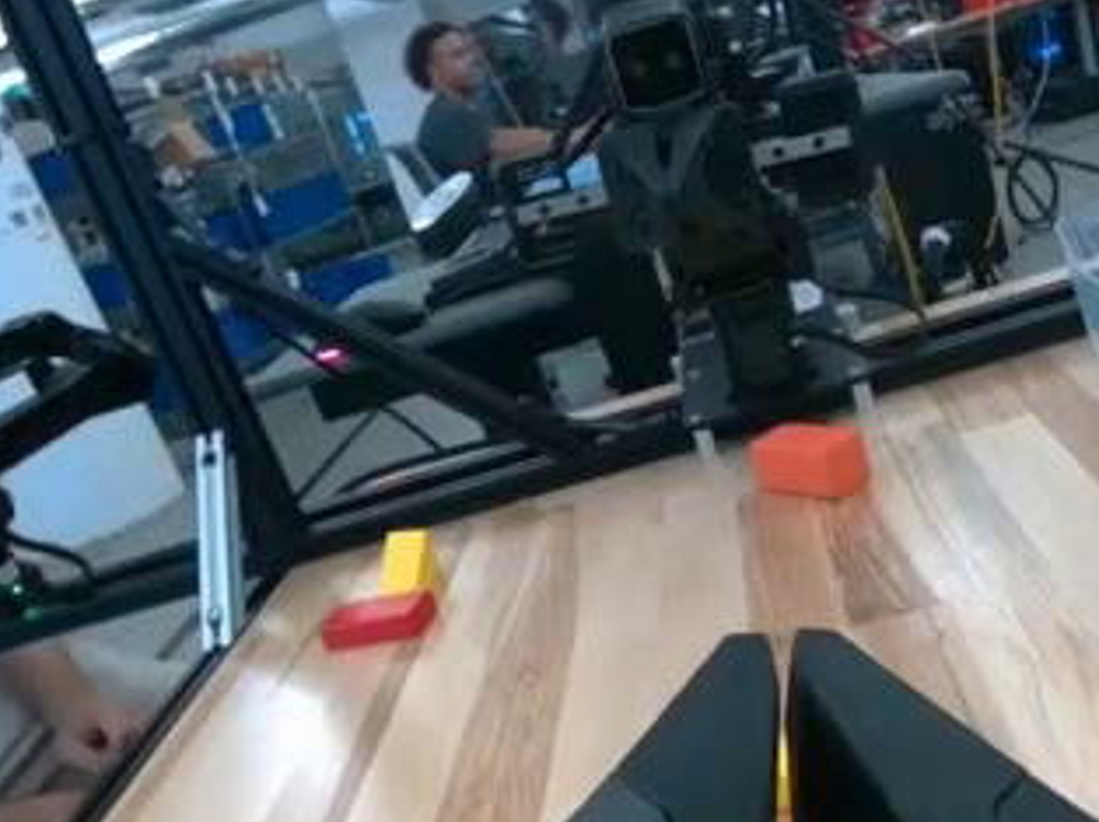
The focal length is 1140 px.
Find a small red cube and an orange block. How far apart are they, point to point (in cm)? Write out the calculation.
Small red cube: pixel (383, 620), depth: about 62.6 cm
Orange block: pixel (810, 459), depth: about 61.6 cm
Gap in the image plane: about 24.9 cm
Depth gap = 62.6 - 61.6 = 1.0 cm
Straight-line distance = sqrt(gap in the image plane^2 + depth gap^2) = sqrt(24.9^2 + 1.0^2) = 24.9 cm
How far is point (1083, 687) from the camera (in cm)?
40.0
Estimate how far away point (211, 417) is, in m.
0.752
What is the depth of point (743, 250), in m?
0.717
